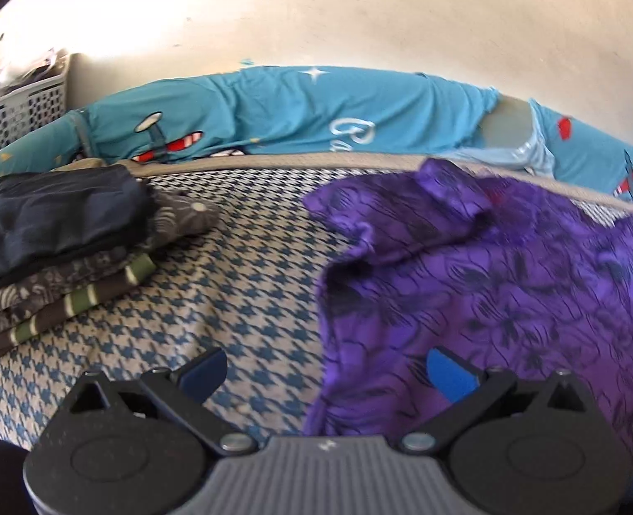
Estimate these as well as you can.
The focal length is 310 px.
[INFO] estimated depth of the spot at <97, 128>: 499 millimetres
[INFO] the spot at <448, 102> camera distance: 484 millimetres
[INFO] the spot at <238, 183> depth: 458 millimetres
[INFO] distance from the spot at <339, 159> to the spot at <210, 25>: 412 millimetres
[INFO] the spot at <210, 25> range from camera: 480 millimetres
[INFO] direct distance the spot at <448, 102>–the spot at <238, 183>: 401 millimetres
[INFO] sensor-to-spot at <253, 61> distance: 532 millimetres
[INFO] camera depth of the spot at <505, 142>: 498 millimetres
